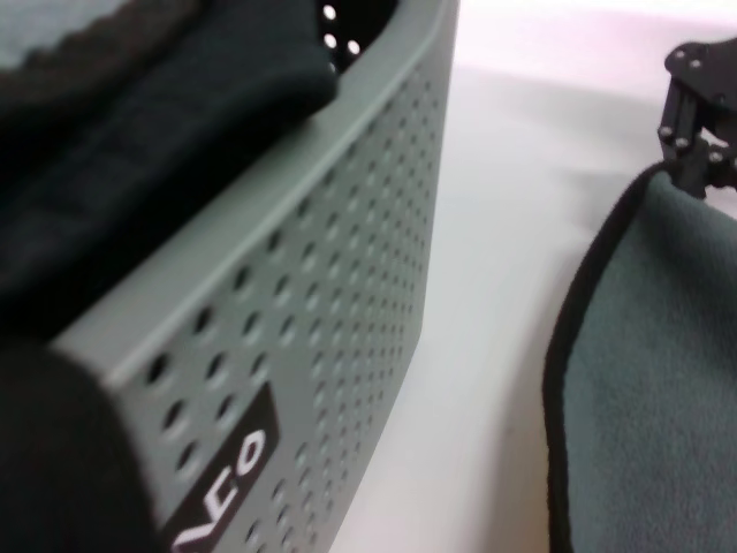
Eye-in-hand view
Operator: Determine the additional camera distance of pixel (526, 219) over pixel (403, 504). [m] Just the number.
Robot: 0.143
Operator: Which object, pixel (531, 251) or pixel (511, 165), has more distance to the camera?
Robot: pixel (511, 165)
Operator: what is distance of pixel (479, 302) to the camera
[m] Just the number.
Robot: 0.391
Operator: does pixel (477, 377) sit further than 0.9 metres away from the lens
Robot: No.
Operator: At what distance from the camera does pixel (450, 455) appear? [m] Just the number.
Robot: 0.319
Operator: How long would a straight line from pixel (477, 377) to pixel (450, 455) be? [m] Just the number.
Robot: 0.049
